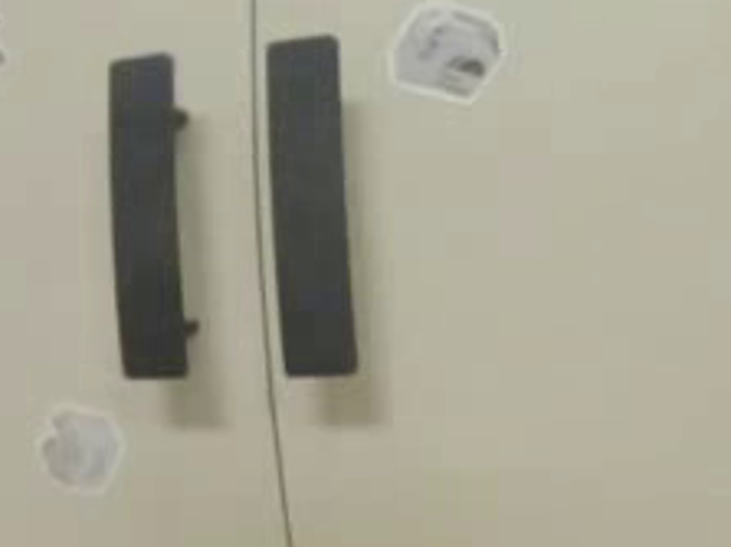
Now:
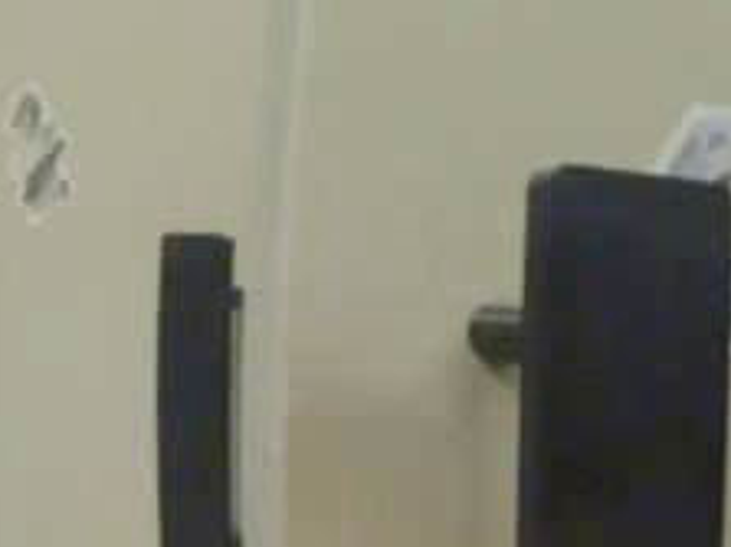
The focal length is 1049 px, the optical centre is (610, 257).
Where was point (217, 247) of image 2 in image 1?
[160, 67]
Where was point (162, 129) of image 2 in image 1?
out of view
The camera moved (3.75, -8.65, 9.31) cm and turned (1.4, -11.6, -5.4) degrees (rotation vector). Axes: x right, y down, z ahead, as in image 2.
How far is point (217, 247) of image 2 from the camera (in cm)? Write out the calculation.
In image 1: (160, 67)
Lens distortion: too large to triangulate
Depth by eye ≈ 33.3 cm
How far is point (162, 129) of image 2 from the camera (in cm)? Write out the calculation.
In image 1: out of view, so can't triangulate
Depth by eye ≈ 37.9 cm
